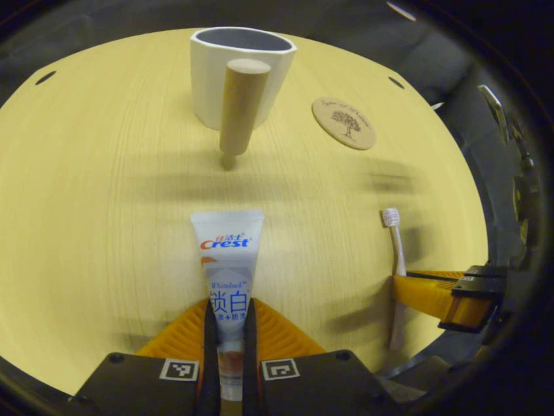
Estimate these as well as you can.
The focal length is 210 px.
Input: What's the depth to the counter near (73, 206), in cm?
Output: 10.3 centimeters
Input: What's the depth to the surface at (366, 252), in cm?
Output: 17.0 centimeters
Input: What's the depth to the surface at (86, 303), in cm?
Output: 8.5 centimeters
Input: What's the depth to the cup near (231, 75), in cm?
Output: 7.7 centimeters
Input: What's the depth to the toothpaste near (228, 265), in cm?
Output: 11.8 centimeters
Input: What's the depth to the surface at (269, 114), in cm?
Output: 19.1 centimeters
